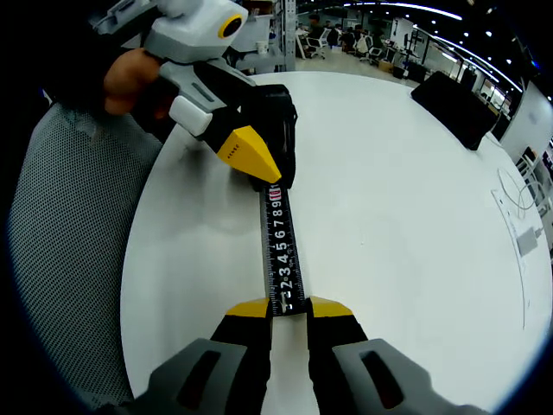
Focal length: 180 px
depth at the tape measure:
117 mm
width across the tape measure:
23 mm
